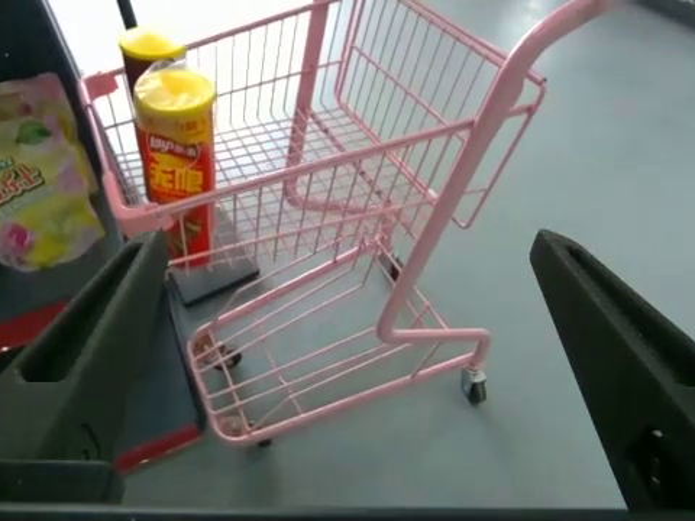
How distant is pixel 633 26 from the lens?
8.040ft

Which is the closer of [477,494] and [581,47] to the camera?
[477,494]

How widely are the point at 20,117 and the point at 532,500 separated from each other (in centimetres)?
113.3

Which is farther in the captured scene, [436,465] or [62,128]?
[436,465]

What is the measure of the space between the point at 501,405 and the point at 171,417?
2.448 feet

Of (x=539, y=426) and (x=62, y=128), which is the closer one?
(x=62, y=128)

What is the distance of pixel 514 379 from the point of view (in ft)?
3.900

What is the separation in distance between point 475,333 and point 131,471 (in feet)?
2.446

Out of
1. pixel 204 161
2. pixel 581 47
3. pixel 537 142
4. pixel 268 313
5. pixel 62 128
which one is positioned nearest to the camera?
pixel 204 161

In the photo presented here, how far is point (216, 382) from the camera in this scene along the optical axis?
1059 millimetres

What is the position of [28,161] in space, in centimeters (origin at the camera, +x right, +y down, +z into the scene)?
(-40.6, -12.6, 56.9)

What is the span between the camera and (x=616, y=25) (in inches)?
96.80

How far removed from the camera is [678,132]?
189.6 centimetres

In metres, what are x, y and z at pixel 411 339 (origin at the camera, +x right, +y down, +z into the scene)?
(0.107, 0.134, 0.817)

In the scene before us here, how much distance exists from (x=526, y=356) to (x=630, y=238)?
2.006 feet

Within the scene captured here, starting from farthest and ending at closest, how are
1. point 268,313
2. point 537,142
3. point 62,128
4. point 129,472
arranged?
point 537,142 > point 268,313 > point 129,472 > point 62,128

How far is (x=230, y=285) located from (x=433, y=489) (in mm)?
710

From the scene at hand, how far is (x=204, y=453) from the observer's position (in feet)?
3.246

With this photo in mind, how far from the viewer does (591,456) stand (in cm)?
108.0

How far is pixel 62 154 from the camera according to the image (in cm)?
58.3

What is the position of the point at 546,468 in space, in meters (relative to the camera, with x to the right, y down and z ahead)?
(0.426, 0.449, 1.056)

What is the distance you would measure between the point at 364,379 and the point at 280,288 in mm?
299

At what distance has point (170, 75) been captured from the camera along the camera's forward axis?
40.4 cm
